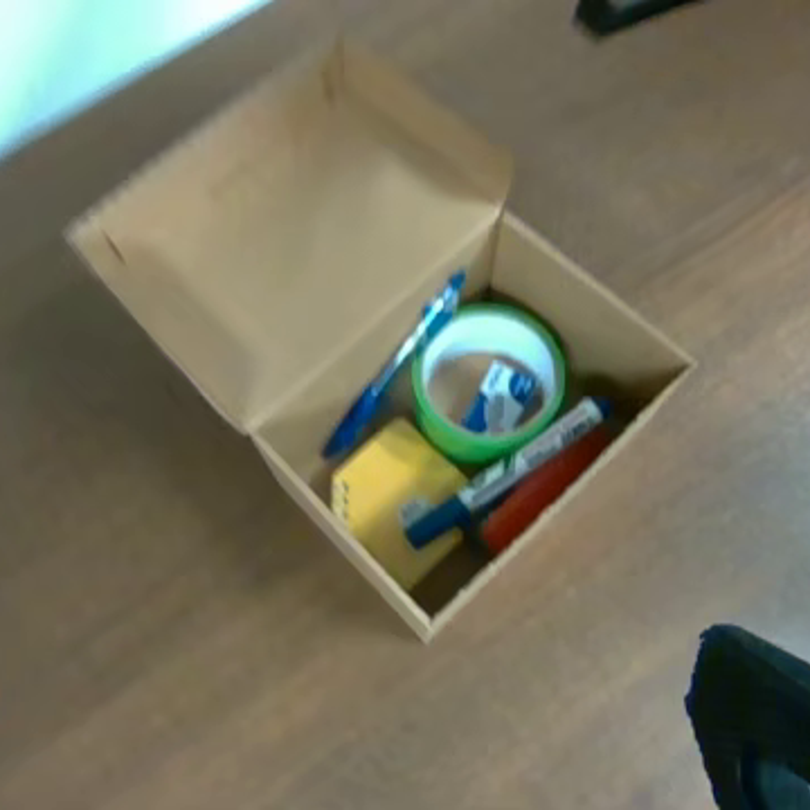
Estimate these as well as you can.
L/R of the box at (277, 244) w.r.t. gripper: left
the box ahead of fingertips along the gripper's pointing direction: 34.3 cm
